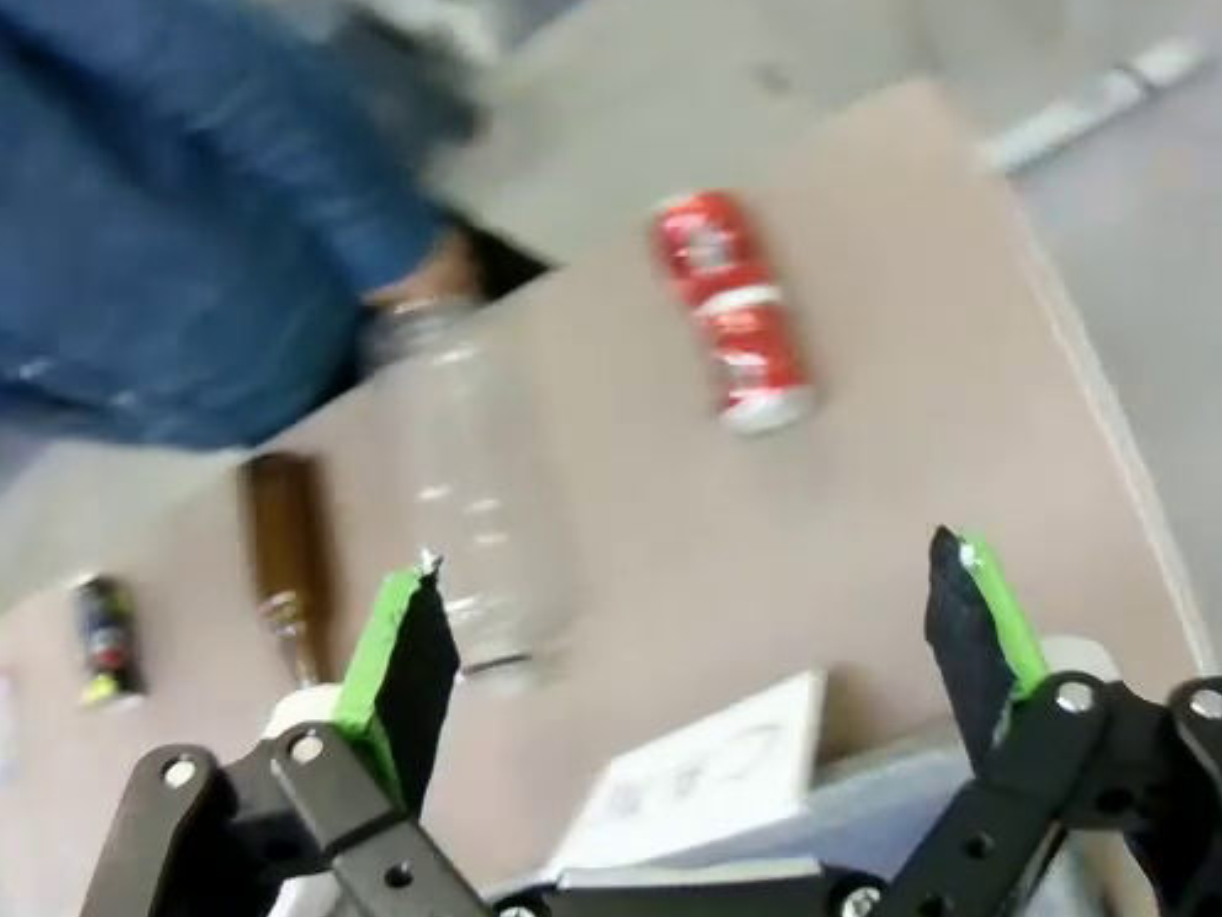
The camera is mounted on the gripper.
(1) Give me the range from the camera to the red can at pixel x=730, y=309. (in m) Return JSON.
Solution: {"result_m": 0.460}
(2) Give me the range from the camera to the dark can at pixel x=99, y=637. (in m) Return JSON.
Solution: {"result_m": 0.646}
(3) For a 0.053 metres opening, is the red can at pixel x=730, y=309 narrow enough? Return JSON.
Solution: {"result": true}
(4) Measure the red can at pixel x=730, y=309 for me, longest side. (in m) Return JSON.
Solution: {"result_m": 0.073}
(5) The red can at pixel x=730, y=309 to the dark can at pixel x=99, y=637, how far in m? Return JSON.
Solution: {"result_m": 0.603}
